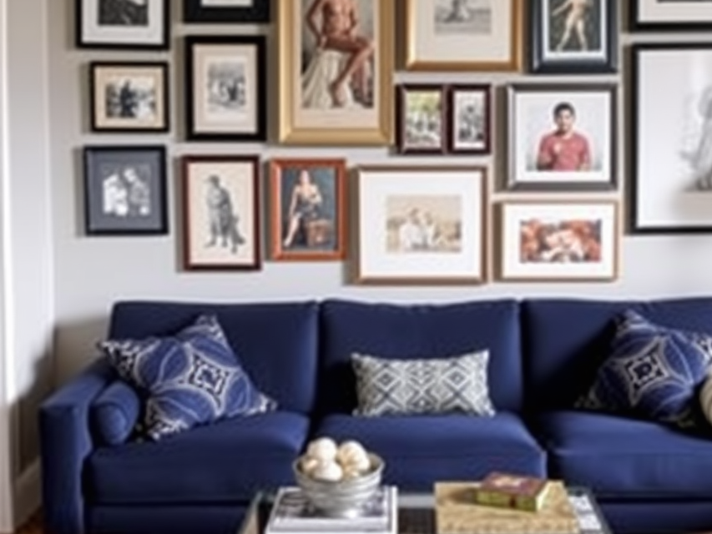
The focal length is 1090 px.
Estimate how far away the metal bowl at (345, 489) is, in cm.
266.0
